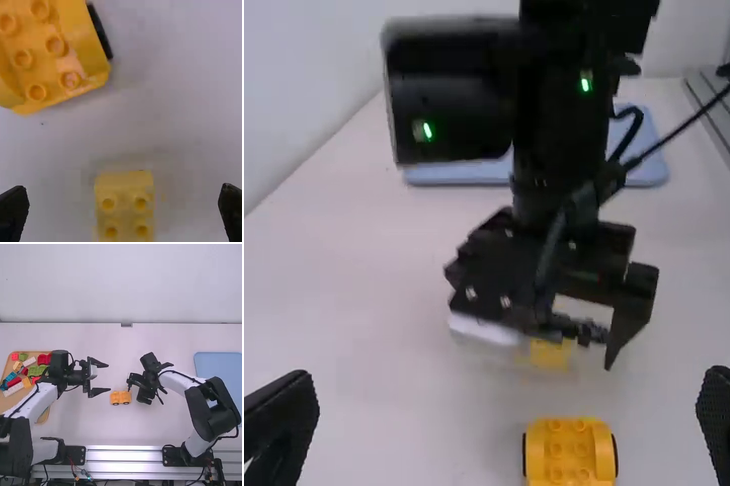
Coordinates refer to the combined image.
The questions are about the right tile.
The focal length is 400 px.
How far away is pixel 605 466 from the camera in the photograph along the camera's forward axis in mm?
234

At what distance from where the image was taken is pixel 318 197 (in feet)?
1.919

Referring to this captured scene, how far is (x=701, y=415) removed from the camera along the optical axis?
92 mm

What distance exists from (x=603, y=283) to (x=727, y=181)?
0.389 m

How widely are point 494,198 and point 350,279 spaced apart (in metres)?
0.209

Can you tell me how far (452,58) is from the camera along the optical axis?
18.4 cm

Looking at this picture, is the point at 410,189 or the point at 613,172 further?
the point at 410,189

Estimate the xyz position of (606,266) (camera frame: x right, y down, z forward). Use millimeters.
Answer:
(68, 14, 224)

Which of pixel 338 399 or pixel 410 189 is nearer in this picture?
pixel 338 399

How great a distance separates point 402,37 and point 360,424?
0.887ft

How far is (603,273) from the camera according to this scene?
22.4 centimetres

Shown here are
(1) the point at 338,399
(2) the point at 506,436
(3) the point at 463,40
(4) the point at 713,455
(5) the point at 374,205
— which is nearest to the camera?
(4) the point at 713,455

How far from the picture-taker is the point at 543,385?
1.028 ft

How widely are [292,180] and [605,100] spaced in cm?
56.7

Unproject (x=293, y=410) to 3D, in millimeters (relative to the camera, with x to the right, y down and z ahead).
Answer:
(-42, 36, 87)

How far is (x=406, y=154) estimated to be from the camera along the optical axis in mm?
196

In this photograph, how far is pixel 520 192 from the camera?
24.2 cm

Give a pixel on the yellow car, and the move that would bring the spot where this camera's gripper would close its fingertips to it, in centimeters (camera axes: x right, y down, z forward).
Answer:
(570,453), offset (4.8, 10.0, 15.4)
